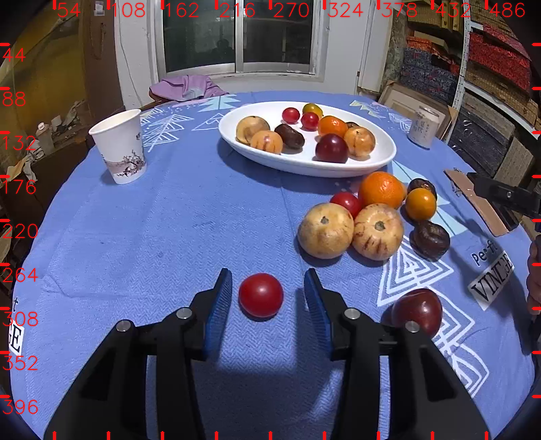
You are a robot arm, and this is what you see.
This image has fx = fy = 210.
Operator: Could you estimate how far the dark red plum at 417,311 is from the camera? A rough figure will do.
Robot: Its depth is about 9 centimeters.
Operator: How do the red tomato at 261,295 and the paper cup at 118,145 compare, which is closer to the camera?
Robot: Pretty sure it's the red tomato.
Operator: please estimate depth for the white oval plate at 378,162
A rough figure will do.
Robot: Depth: 19 centimeters.
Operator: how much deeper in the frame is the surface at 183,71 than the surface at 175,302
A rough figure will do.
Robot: 94 centimeters.
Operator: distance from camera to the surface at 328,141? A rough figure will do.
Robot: Around 21 centimeters.
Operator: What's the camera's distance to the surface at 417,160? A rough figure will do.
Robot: Somewhere near 30 centimeters.
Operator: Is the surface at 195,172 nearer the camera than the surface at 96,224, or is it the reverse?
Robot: The surface at 96,224.
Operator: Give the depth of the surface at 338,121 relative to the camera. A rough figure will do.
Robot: The surface at 338,121 sits about 26 centimeters away.
